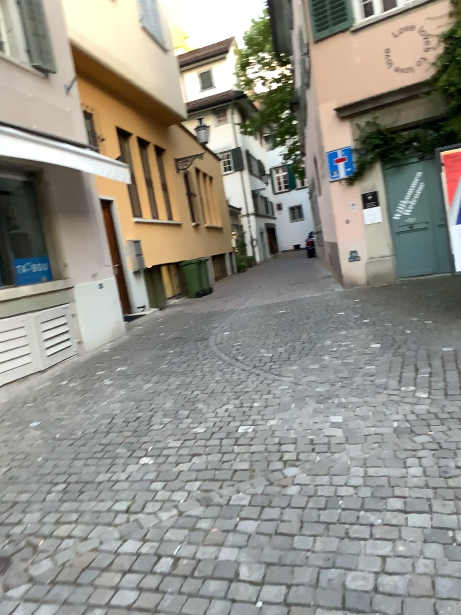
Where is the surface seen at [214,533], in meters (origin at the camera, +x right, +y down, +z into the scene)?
(-0.07, 1.10, 2.41)

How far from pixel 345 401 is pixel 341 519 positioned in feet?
5.28

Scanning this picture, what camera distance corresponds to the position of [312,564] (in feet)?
6.89

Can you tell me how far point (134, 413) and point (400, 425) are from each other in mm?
2144

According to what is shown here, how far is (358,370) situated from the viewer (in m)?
4.66

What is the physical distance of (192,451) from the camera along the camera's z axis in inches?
132

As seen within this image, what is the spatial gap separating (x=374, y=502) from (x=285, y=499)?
1.46 ft

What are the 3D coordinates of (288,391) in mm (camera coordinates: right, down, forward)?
(505, 781, 4371)

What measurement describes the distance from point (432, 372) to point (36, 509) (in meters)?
3.18

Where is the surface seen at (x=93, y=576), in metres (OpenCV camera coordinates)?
(-0.59, 1.20, 2.20)

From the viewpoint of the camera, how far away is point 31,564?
2377 millimetres

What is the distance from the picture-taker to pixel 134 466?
326cm

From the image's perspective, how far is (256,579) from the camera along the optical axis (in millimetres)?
2057

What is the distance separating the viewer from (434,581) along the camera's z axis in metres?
1.92

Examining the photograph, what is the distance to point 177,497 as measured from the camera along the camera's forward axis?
110 inches

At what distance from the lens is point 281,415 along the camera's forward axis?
3814 millimetres
